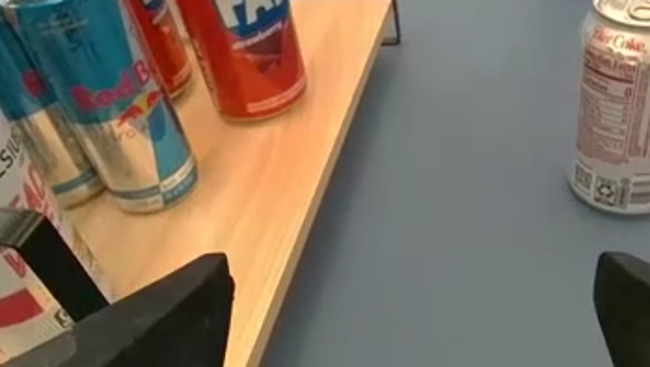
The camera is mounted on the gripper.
At what distance from the camera does the surface at (602, 274) appear? Answer in a sentence.
=> Along the camera's viewing axis, the surface at (602, 274) is 10.3 cm out.
At what distance from the camera does the surface at (390, 110) appear? Answer in a sentence.
=> The surface at (390, 110) lies at roughly 49.3 cm from the camera.
At what distance from the camera does the surface at (116, 211) appear? Answer in a sentence.
=> From the viewpoint of this photo, the surface at (116, 211) is 36.8 cm away.
what is distance of the surface at (41, 366) to the camera
Answer in a sentence.
=> The distance between the lens and the surface at (41, 366) is 6.7 cm.
Say the depth of the surface at (593, 108). Answer in a sentence.
=> Looking through the camera, the surface at (593, 108) is about 31.5 cm away.
Is it the surface at (107, 8) or the surface at (431, 40) that's farther from the camera? Answer in a sentence.
=> For the surface at (107, 8) versus the surface at (431, 40), the deeper object is the surface at (431, 40).
Give me the direct distance from the surface at (431, 40) to the surface at (116, 211). Answer in a sentence.
=> As the crow flies, the surface at (431, 40) to the surface at (116, 211) is 34.4 cm.
